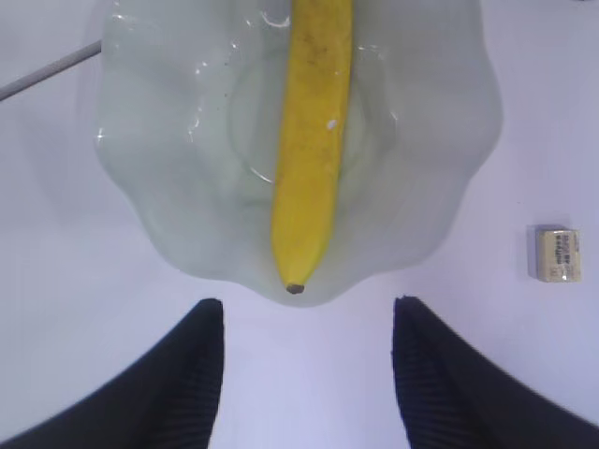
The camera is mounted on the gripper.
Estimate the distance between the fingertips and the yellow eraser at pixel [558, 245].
225 millimeters.
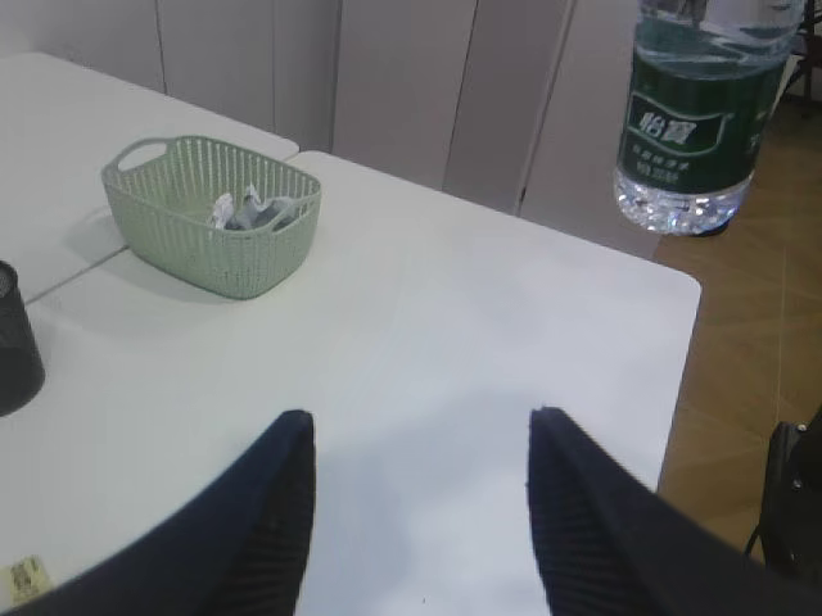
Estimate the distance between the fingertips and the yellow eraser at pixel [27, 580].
404 millimeters.
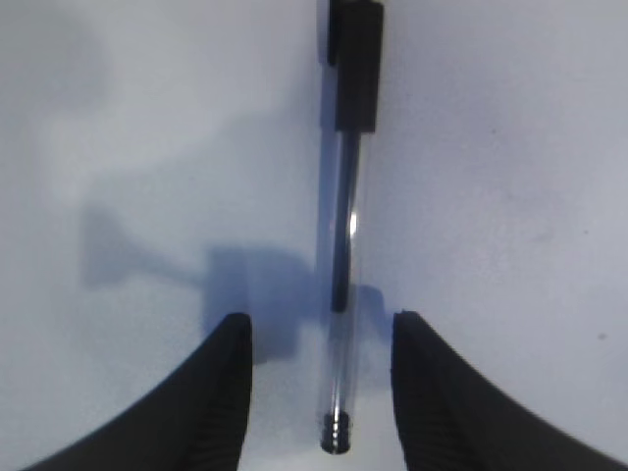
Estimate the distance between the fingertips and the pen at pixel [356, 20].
80 millimeters.
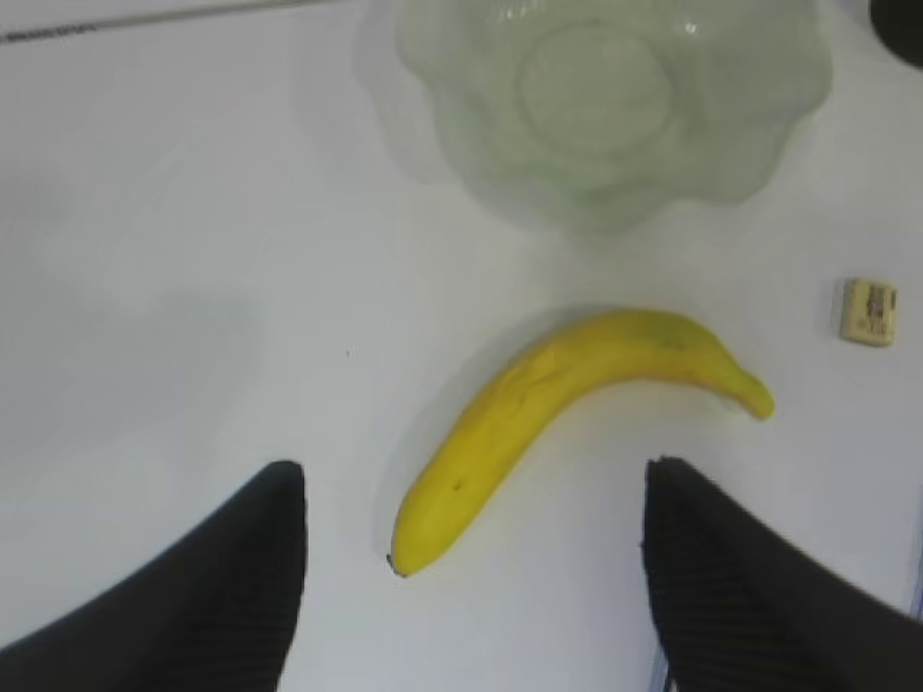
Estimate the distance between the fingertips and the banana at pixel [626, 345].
229 millimeters.
